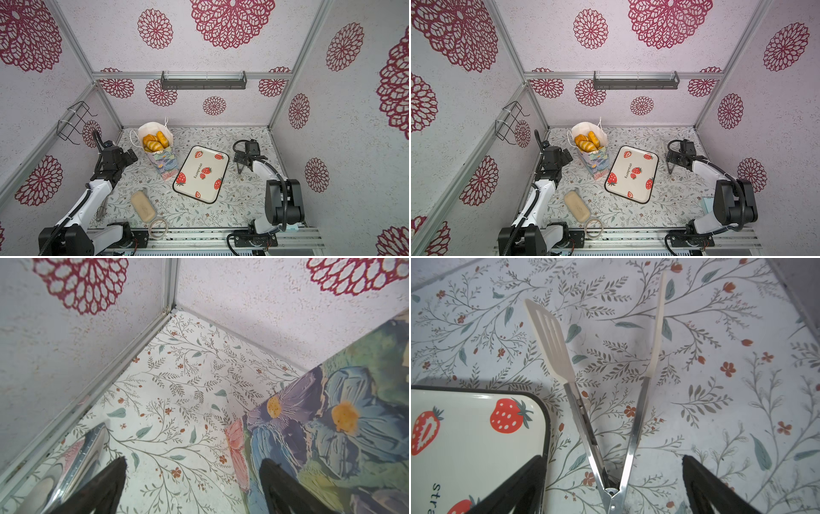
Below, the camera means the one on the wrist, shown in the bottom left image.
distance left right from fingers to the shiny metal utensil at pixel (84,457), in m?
left: 0.161
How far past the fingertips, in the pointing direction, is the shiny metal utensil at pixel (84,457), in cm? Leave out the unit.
8.5
